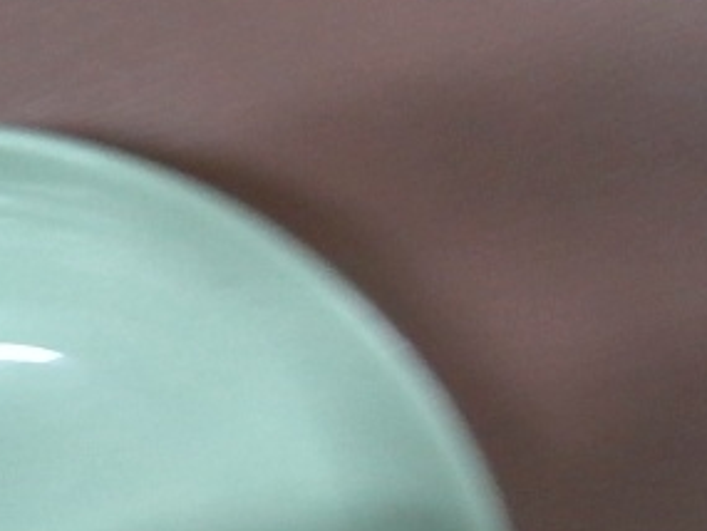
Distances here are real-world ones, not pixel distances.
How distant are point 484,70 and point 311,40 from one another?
3.1 centimetres

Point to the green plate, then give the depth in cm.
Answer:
(231, 313), 17.3 cm

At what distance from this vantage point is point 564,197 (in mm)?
180

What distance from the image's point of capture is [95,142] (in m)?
0.177

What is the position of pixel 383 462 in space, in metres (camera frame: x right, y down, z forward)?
(0.005, 0.036, 0.173)

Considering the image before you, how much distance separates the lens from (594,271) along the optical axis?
0.181m

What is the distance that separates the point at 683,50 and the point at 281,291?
0.083 meters

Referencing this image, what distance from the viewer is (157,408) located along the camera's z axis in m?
0.177

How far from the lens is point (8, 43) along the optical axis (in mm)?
175

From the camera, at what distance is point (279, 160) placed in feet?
0.583

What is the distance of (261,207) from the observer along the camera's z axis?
0.585ft

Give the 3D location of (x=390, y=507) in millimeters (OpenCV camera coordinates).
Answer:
(7, 45, 175)

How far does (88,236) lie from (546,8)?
90 mm

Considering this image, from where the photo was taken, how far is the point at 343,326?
0.157 m
